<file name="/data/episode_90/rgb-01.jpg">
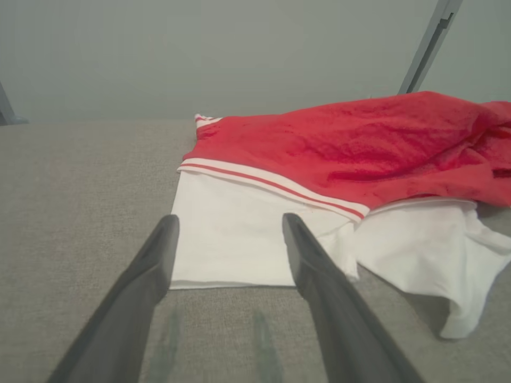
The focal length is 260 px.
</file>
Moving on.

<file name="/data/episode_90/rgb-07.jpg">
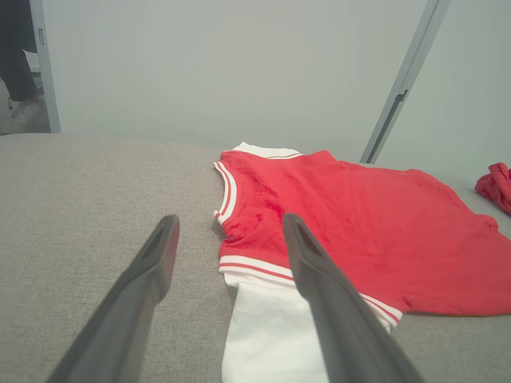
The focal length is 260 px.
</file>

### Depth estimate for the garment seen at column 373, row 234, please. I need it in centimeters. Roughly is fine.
32

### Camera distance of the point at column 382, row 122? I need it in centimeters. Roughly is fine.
89

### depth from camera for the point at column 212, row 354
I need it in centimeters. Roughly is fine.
17

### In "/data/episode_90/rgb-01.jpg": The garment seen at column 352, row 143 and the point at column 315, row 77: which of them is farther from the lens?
point at column 315, row 77

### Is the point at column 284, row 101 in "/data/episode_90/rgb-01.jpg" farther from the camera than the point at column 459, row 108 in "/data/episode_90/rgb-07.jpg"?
No

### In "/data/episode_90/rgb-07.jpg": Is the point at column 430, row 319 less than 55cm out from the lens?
Yes

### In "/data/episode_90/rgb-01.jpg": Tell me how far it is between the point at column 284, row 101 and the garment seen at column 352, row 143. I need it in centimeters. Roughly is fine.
49

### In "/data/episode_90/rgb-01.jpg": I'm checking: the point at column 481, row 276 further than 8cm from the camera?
Yes

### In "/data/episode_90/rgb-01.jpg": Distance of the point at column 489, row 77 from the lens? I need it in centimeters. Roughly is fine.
78

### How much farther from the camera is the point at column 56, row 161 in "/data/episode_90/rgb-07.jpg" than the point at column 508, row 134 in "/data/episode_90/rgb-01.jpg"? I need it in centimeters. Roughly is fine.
4

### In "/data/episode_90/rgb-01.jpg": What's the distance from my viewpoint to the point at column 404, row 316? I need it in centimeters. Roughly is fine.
16

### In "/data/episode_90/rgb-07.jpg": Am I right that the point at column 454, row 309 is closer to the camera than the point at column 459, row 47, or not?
Yes

